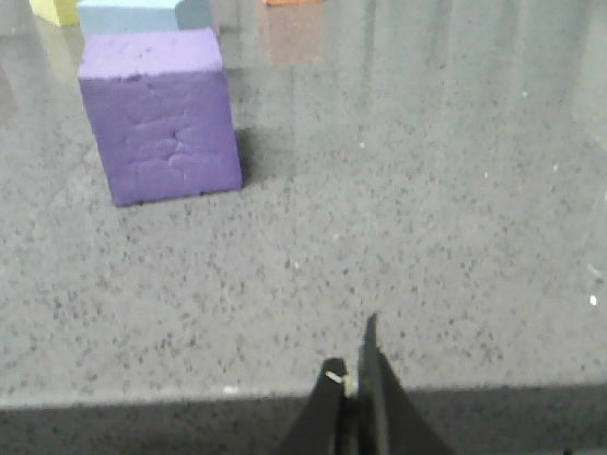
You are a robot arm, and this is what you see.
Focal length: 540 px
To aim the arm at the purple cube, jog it eight centimetres to the left and five centimetres up.
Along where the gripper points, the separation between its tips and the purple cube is fourteen centimetres.
